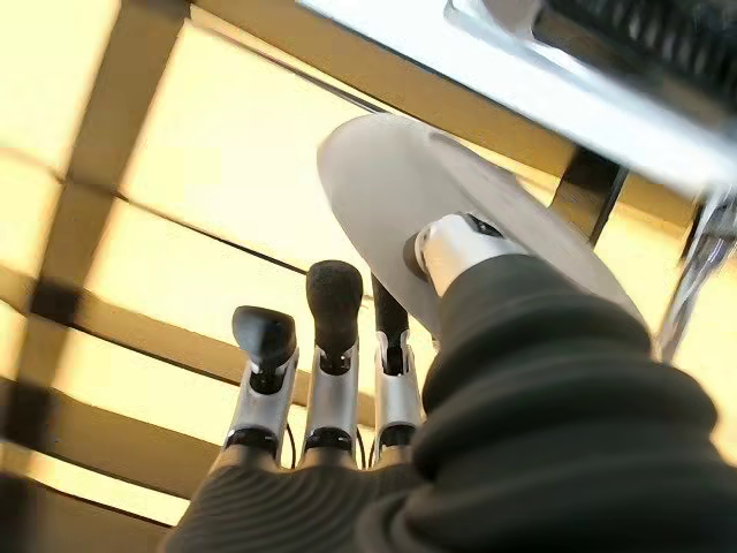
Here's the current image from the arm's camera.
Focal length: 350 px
Tell me the distance from the viewpoint to pixel (518, 141). (in cm) No need to be exact. I'd say 42 cm.
Pixel (576, 194) or pixel (464, 90), which one's closer? I'd say pixel (464, 90).
Give me the depth of pixel (156, 308). (in cm) No need to be exact. Roughly 47 cm from the viewpoint.
Estimate depth: pixel (164, 298). (in cm) No need to be exact. The depth is 46 cm.
Estimate the camera's range to pixel (638, 206). (in cm) No need to be exact. The depth is 44 cm.
